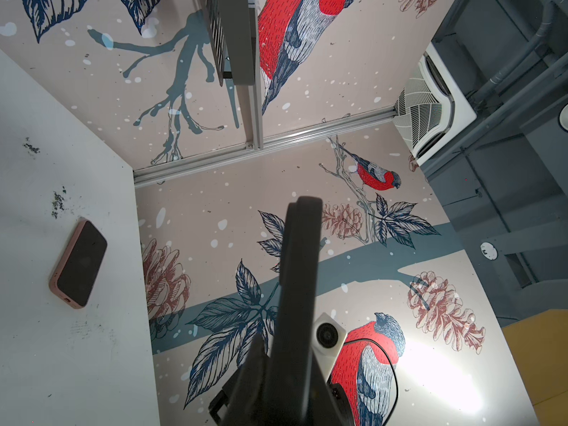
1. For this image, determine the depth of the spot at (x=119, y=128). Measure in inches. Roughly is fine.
approx. 24 in
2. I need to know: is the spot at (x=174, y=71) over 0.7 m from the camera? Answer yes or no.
no
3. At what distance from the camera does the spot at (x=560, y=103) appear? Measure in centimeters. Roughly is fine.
approx. 153 cm
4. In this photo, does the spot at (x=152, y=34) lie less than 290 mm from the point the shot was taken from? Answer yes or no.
no
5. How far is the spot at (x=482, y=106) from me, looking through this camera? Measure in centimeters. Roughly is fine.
approx. 195 cm
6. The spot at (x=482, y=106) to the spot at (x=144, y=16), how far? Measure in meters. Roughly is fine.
approx. 2.44 m
